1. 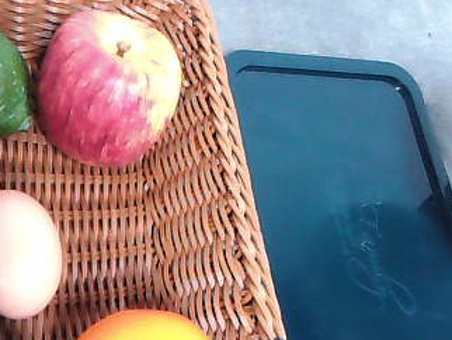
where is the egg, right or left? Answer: Left
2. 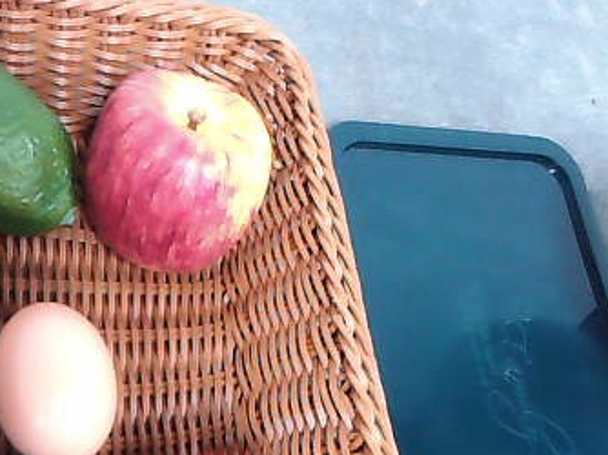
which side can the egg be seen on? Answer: Left
